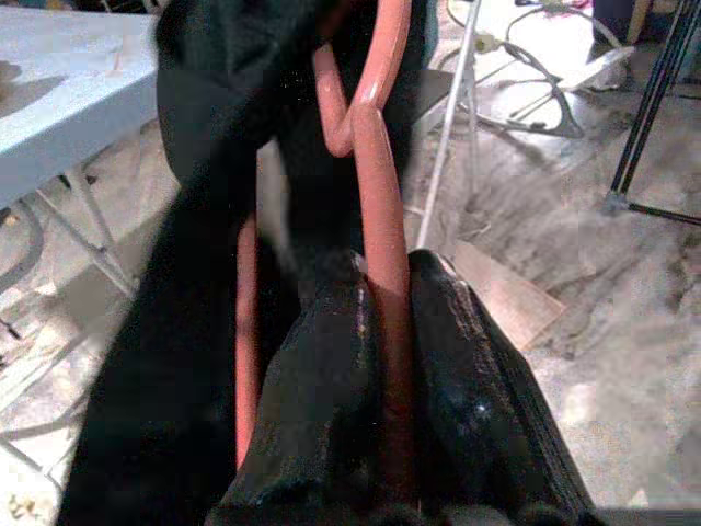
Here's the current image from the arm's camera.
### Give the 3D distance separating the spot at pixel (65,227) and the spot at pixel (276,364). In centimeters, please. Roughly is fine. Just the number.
93

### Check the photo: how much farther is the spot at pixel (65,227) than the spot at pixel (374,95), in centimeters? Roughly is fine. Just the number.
74

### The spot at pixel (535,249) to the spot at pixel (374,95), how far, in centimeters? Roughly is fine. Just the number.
112

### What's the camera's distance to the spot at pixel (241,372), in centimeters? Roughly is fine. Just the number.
12

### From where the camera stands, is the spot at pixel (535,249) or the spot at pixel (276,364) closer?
spot at pixel (276,364)

